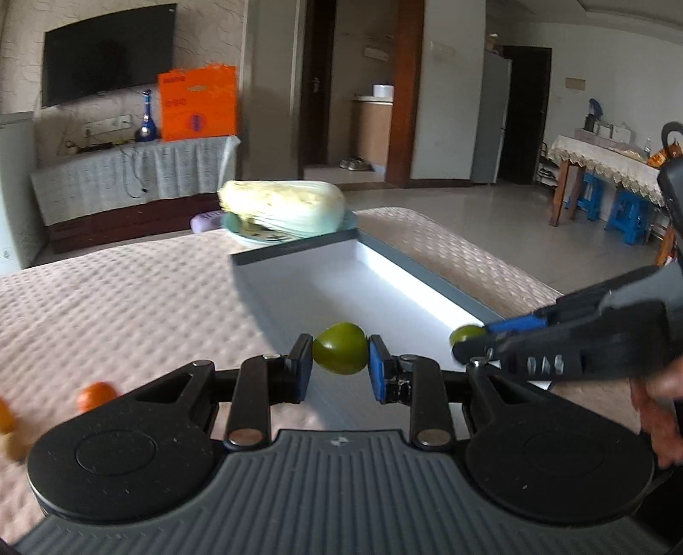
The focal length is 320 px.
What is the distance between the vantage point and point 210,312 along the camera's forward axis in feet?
1.019

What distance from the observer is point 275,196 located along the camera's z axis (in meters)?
0.443

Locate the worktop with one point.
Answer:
(128, 299)

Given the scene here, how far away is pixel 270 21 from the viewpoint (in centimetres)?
158.8

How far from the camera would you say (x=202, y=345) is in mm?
267

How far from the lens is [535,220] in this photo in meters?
2.381

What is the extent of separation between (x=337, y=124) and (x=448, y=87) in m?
1.386

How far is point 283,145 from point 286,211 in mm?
1799

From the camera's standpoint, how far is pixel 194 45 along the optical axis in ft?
4.849

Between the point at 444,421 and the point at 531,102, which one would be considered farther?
the point at 531,102

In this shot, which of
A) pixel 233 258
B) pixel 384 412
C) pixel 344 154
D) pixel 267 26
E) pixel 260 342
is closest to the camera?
pixel 384 412

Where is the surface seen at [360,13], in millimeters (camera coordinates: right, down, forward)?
(219, -2878, 2763)

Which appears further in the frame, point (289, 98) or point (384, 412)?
point (289, 98)

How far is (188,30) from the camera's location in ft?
4.603

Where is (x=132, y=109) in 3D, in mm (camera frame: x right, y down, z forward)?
(-1286, -983, 1483)

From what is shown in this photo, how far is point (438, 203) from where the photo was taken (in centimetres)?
248.5

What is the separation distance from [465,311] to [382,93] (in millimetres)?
3200

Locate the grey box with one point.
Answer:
(273, 316)

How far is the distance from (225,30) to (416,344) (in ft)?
7.080

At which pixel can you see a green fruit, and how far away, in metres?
(340, 348), 0.140 metres
